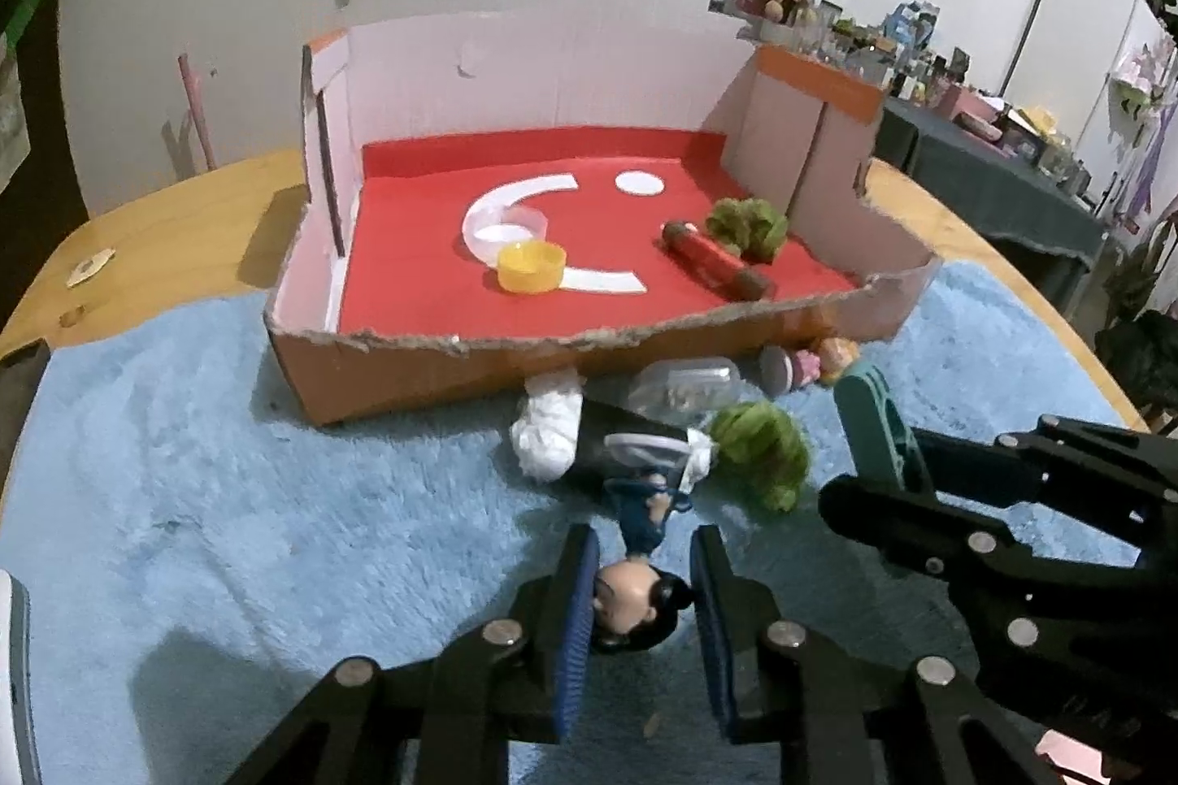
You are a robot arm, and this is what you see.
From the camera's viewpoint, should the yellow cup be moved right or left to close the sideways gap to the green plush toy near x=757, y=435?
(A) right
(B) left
(A)
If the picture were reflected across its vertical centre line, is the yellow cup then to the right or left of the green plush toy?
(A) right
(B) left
(A)
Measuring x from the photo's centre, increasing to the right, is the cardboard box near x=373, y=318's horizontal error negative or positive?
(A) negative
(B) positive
(A)
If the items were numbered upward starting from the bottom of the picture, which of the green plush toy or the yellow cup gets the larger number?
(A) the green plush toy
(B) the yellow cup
(B)
